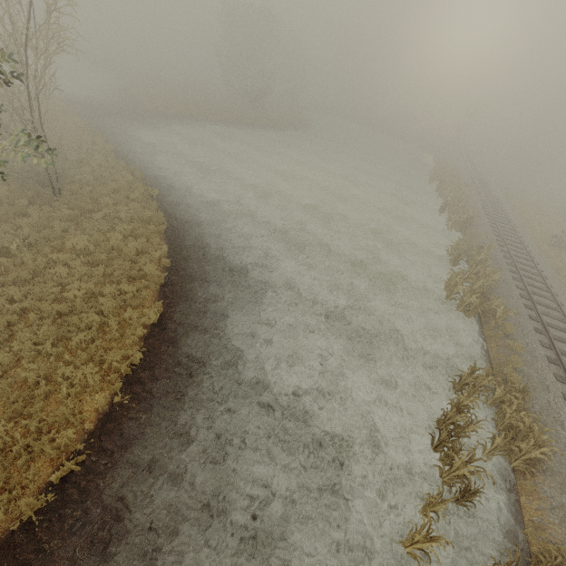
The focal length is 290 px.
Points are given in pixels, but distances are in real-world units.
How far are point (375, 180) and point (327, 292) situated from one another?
22250mm

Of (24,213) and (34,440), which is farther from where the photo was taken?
(24,213)

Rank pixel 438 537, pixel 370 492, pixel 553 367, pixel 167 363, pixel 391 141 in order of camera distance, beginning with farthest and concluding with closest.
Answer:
1. pixel 391 141
2. pixel 553 367
3. pixel 167 363
4. pixel 370 492
5. pixel 438 537

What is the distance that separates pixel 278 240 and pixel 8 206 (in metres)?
13.0

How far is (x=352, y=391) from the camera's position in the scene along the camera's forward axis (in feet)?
33.5

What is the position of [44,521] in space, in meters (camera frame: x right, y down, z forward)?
(-4.93, 4.93, 6.04)

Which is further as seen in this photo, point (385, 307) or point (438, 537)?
point (385, 307)

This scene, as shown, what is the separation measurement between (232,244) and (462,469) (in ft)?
42.3

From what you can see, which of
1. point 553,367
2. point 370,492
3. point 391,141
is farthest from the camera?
point 391,141

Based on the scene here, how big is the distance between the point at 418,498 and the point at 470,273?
13.4 metres

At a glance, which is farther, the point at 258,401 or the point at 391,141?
the point at 391,141

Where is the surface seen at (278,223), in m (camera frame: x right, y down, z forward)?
(-0.32, -3.83, 18.73)

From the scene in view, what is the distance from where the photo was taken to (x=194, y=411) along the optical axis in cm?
844

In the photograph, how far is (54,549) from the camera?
5782mm

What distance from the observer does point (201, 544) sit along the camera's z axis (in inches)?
250

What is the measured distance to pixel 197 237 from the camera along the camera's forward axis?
1535cm

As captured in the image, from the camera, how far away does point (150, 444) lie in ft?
24.8

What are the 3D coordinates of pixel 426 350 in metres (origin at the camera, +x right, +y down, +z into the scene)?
(6.24, 2.93, 12.61)
